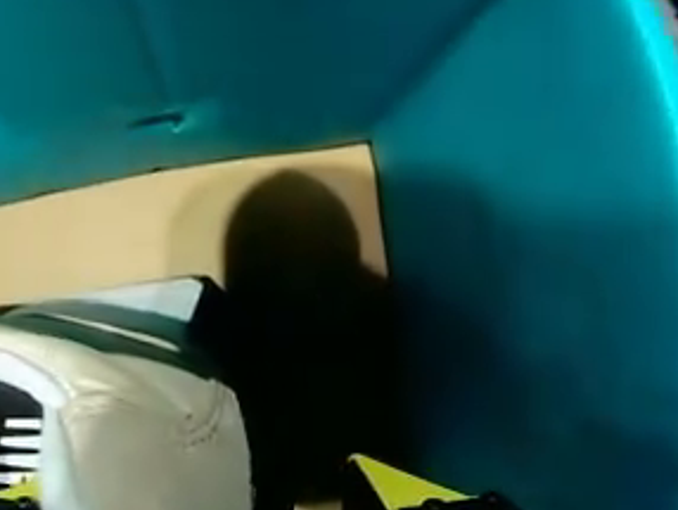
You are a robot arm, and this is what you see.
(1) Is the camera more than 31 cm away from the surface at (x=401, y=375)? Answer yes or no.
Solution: No
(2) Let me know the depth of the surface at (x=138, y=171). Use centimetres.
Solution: Approximately 16.3 cm.
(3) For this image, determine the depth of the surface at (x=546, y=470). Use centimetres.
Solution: Looks like 9.5 cm.
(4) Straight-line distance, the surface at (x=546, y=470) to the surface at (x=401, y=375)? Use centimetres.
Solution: The distance is about 9.1 cm.
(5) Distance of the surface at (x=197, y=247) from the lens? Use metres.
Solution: Depth: 0.171 m.
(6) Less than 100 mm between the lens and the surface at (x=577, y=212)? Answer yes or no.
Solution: Yes
